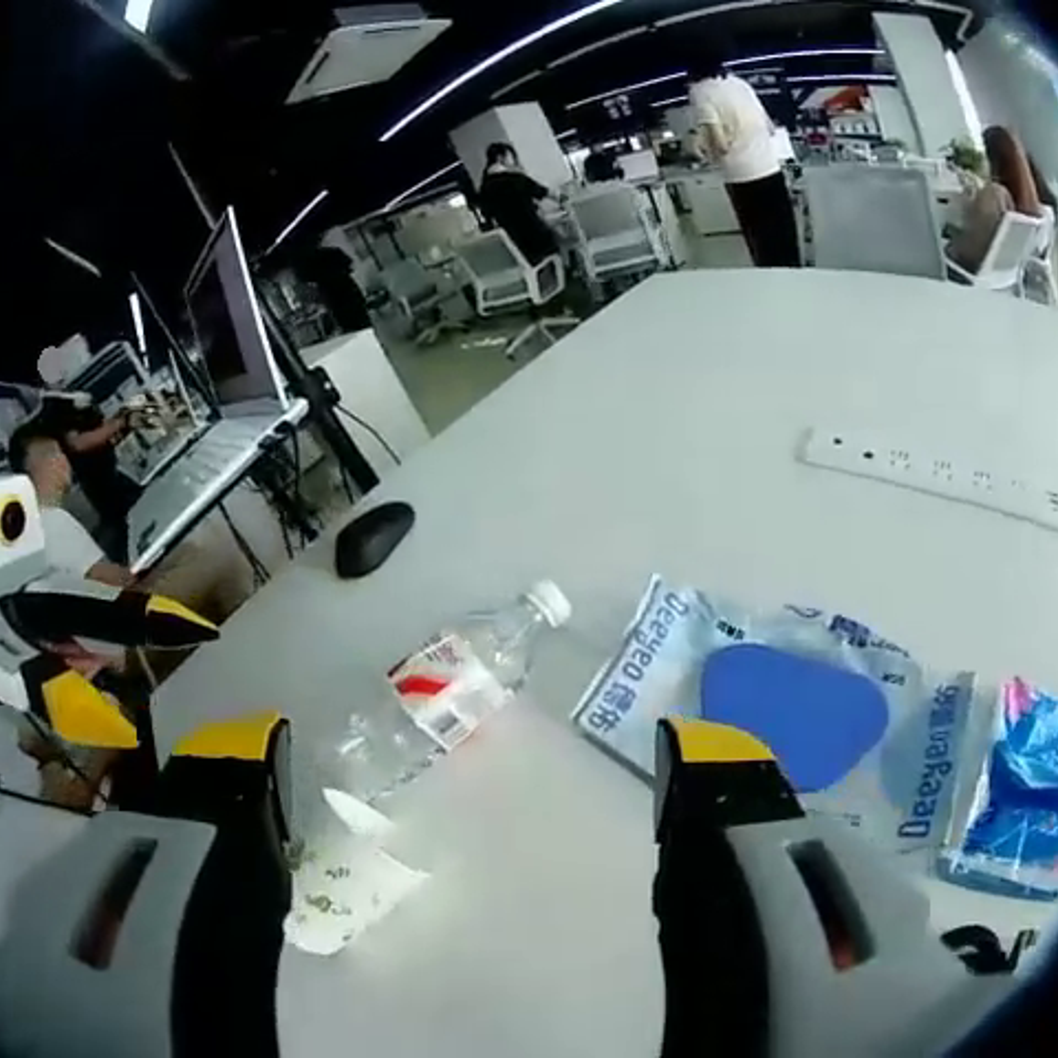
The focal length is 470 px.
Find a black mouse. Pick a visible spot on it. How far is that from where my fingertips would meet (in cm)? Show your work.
Where the fingertips would meet: pixel (502, 704), depth ~ 12.8 cm
Black mouse: pixel (364, 541), depth ~ 44.2 cm
Ahead = object depth - fingertip depth = 44.2 - 12.8 = 31.4 cm
Right of the fingertips ~ -10.7 cm
Down from the fingertips ~ -3.0 cm
Total distance = sqrt(ahead**2 + right**2 + down**2) = sqrt(31.4**2 + (-10.7)**2 + (-3.0)**2) = 33.3 cm
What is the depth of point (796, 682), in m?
0.182
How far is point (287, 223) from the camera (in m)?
4.016
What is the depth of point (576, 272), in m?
2.800
